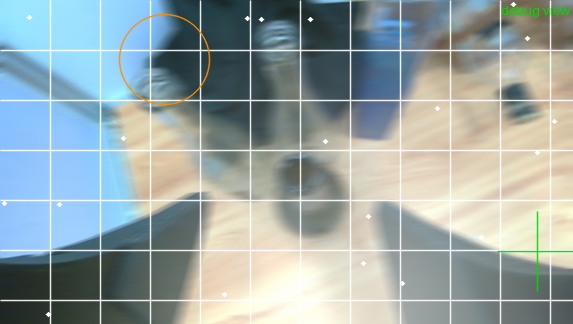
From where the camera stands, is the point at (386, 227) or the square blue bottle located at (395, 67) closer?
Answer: the point at (386, 227)
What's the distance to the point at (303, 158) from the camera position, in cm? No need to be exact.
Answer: 19 cm
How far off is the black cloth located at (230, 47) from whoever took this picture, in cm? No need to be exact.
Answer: 41 cm
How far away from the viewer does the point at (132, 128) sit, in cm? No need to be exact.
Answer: 56 cm
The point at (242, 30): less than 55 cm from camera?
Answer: yes
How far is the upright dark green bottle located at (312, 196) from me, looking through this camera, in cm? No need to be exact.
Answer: 20 cm
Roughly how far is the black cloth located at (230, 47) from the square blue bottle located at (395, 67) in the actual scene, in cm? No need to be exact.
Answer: 24 cm
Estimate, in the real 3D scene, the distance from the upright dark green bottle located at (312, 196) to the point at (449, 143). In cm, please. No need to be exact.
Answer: 36 cm
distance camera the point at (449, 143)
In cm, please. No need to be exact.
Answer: 46 cm
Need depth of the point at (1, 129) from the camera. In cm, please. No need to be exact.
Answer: 37 cm
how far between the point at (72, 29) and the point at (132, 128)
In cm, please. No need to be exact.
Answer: 18 cm
